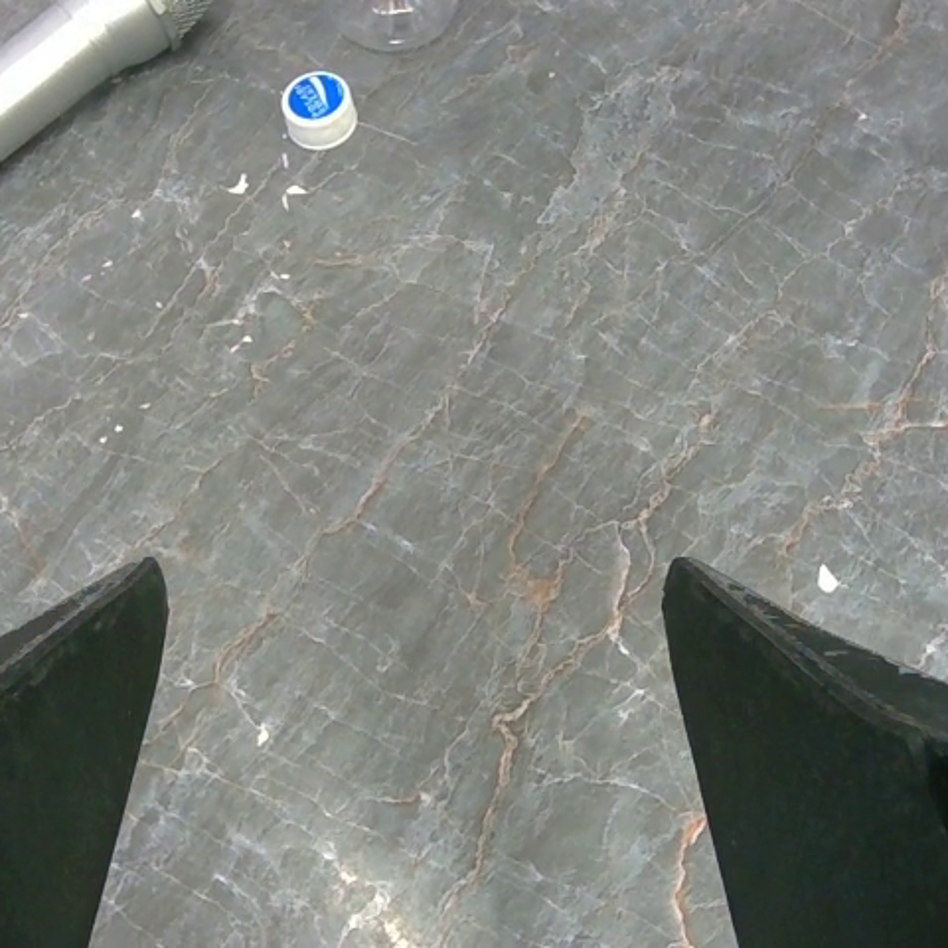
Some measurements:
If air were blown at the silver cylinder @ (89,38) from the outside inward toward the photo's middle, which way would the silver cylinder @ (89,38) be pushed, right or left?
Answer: right
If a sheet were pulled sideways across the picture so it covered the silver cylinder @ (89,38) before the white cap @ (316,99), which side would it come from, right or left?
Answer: left
